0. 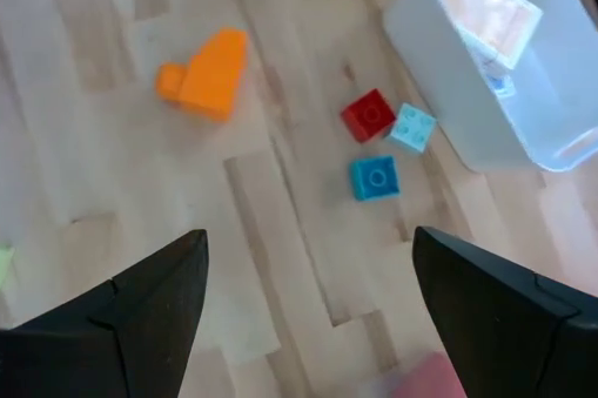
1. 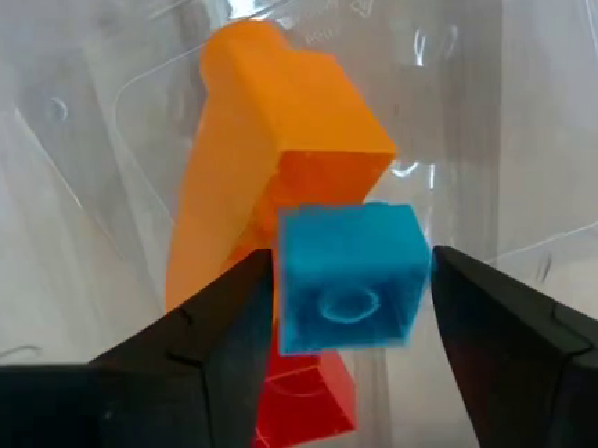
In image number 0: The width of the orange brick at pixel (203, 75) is 0.038 m.
